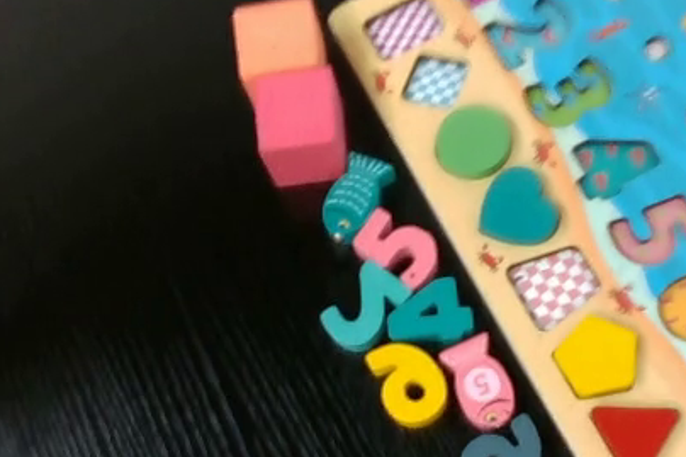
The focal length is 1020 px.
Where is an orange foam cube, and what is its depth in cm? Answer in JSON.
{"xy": [279, 31], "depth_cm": 46.6}
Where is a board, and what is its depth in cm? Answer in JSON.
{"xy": [683, 235], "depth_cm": 46.5}
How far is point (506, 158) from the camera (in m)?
0.480
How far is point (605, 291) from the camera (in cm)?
45.7
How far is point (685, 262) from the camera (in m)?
0.460
